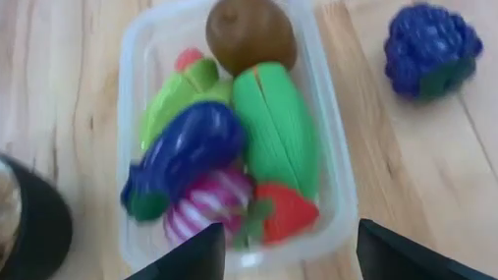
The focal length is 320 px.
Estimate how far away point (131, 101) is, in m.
0.198
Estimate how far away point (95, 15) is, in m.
0.301
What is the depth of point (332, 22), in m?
0.239
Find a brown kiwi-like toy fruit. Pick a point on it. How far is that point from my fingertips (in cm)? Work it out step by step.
Where the fingertips would meet: pixel (289, 236), depth ~ 11.0 cm
Brown kiwi-like toy fruit: pixel (250, 38), depth ~ 17.7 cm
Forward = object depth - fingertip depth = 17.7 - 11.0 = 6.7 cm
Right of the fingertips ~ -1.5 cm
Down from the fingertips ~ -9.8 cm
Straight-line distance = sqrt(forward**2 + right**2 + down**2) = sqrt(6.7**2 + (-1.5)**2 + (-9.8)**2) = 12.0 cm
